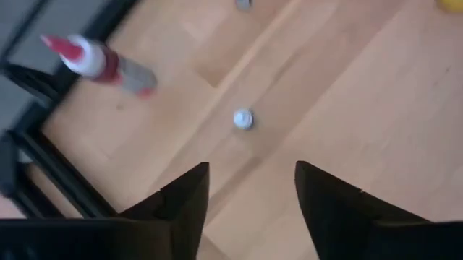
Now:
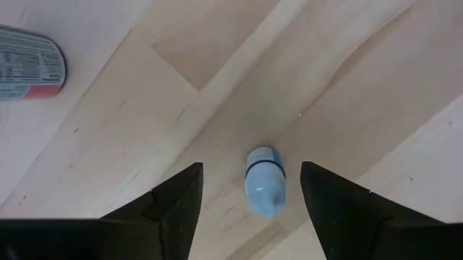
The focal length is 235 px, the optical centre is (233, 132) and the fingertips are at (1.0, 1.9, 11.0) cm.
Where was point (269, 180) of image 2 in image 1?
[245, 119]
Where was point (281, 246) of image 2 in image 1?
[259, 170]
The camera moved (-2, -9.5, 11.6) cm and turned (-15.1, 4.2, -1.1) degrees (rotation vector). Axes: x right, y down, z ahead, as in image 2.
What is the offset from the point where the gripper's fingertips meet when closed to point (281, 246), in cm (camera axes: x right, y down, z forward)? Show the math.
Same point in image 1: (259, 170)
Lens distortion: small
Corrected for the turn = (259, 170) rotated by (15.1, -4.2, 1.1) degrees = (241, 108)
Disparity in y = 108 - 246 = -138 px
Pixels from centre = 108 - 132 = -24 px
Depth = (focal length * move down - pixels from centre * move ahead) / disparity = (235 * (-9.5) - (-24) * 11.6) / (-138) = (-2232.5 - (-278.4)) / (-138) = -1954.1 / (-138) = 14.2 cm
Right of the camera = (x - centre x) * depth / focal length = (281 - 233) * 14.2 / 235 = 2.9 cm
Down from the camera = (y - centre y) * depth / focal length = (246 - 132) * 14.2 / 235 = 6.9 cm
Offset = (right, down, depth) - fingertips = (2.9, 6.9, 14.2) - (1.0, 1.9, 11.0) = (1.9, 5.0, 3.2) cm
Would the fingertips close on that exact spot? no
